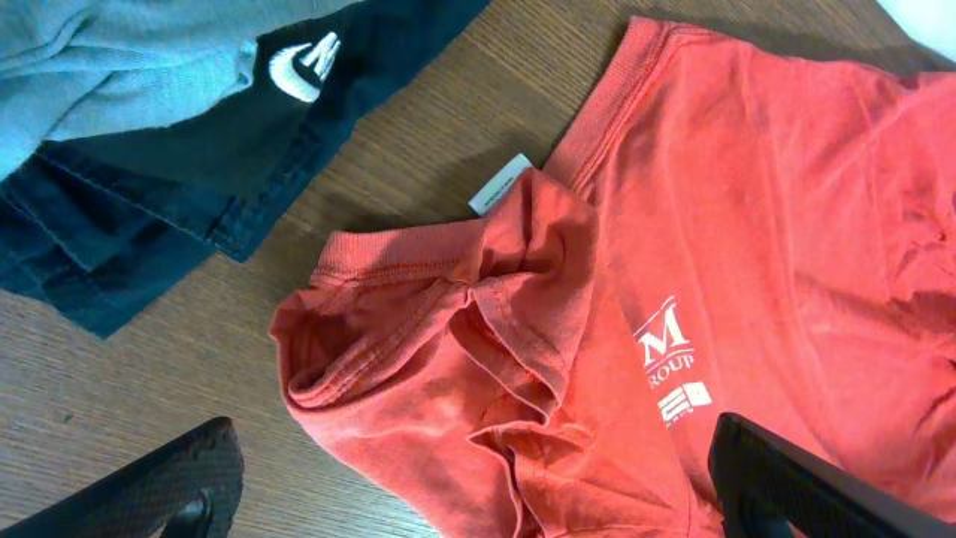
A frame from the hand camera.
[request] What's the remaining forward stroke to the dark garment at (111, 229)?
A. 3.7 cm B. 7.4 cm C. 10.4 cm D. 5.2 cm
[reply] B.
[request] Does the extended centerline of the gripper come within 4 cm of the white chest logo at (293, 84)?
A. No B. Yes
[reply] A.
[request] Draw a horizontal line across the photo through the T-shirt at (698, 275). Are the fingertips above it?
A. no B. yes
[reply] A.
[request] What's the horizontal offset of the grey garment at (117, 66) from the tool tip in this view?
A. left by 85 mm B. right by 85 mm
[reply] A.
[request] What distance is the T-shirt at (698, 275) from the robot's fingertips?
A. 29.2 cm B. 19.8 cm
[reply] B.
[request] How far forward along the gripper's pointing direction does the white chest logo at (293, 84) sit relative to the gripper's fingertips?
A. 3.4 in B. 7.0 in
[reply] A.
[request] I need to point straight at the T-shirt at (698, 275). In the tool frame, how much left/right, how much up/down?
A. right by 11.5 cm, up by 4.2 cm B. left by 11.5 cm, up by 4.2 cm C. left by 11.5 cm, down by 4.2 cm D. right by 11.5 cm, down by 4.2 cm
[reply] D.
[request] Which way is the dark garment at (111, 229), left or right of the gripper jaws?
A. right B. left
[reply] B.
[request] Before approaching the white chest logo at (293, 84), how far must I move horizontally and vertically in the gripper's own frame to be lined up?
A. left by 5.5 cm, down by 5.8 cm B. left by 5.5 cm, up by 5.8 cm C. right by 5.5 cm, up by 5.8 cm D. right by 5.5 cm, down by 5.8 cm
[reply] B.
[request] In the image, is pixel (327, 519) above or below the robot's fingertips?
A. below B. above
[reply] A.
